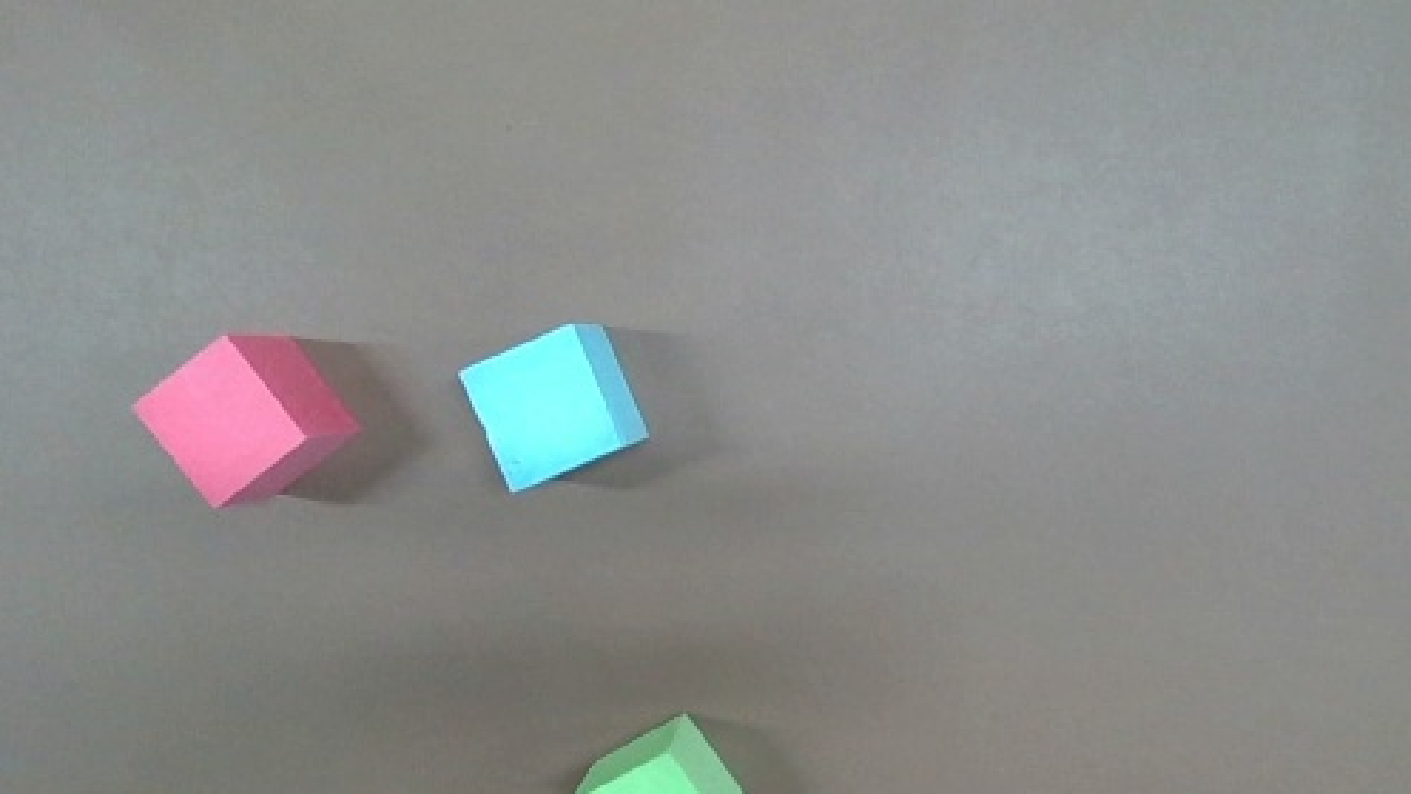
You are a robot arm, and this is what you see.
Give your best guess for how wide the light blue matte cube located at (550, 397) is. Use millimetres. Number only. 69
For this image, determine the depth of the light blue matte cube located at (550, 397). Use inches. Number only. 19.8
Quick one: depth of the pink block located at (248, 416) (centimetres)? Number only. 50.5
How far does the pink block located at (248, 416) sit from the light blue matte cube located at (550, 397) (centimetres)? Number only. 14.1
